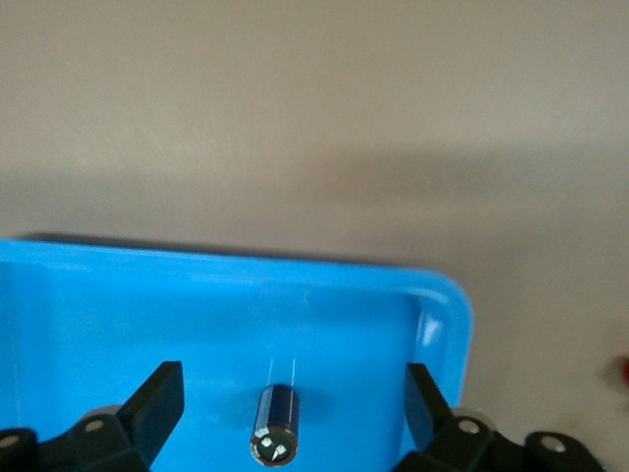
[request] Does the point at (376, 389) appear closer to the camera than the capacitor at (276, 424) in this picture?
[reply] nope
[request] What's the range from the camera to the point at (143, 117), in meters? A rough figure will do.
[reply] 0.24
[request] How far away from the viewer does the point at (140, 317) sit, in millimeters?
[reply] 263
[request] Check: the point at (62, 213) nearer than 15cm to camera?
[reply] nope
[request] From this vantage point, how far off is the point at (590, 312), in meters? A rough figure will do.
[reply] 0.27
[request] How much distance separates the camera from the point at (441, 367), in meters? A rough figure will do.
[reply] 0.25
